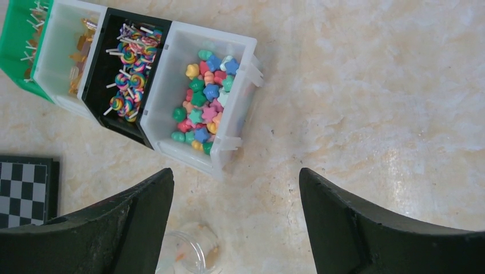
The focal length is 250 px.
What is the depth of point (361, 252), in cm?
7.3
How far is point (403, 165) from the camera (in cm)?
29.0
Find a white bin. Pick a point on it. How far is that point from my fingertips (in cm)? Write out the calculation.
Where the fingertips would meet: at (236, 172), depth: about 14.9 cm
White bin: at (191, 38), depth: about 33.0 cm
Ahead = object depth - fingertip depth = 33.0 - 14.9 = 18.1 cm
Right of the fingertips: about -6.5 cm
Down from the fingertips: about -15.5 cm
Total distance = sqrt(ahead^2 + right^2 + down^2) = sqrt(18.1^2 + (-6.5)^2 + (-15.5)^2) = 24.7 cm
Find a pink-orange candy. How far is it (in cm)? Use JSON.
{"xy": [209, 75], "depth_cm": 35.8}
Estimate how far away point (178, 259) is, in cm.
38.6
